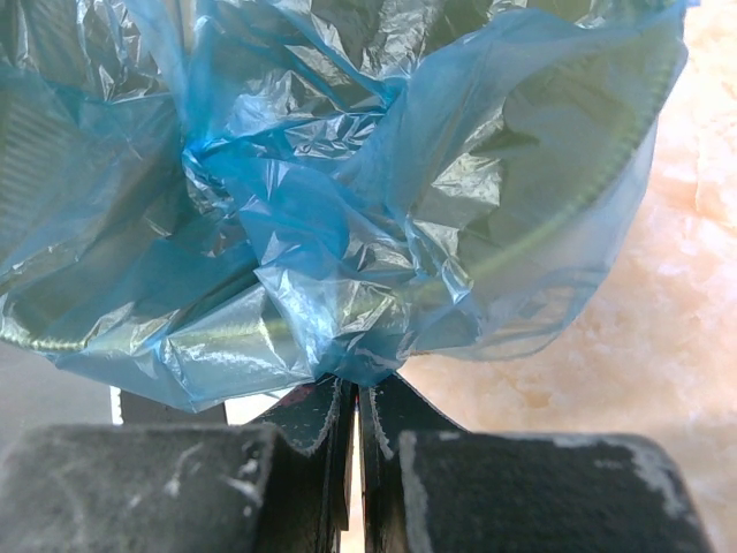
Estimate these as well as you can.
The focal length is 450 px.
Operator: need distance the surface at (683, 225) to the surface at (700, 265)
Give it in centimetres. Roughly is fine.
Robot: 4 centimetres
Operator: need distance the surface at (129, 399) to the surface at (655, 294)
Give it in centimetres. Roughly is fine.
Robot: 50 centimetres
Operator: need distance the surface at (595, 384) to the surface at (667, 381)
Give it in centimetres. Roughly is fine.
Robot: 5 centimetres
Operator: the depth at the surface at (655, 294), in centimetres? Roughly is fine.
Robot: Close to 36 centimetres.
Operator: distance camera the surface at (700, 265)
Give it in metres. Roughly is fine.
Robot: 0.35 metres or so.
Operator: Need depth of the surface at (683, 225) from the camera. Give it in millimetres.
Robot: Maybe 364 millimetres.
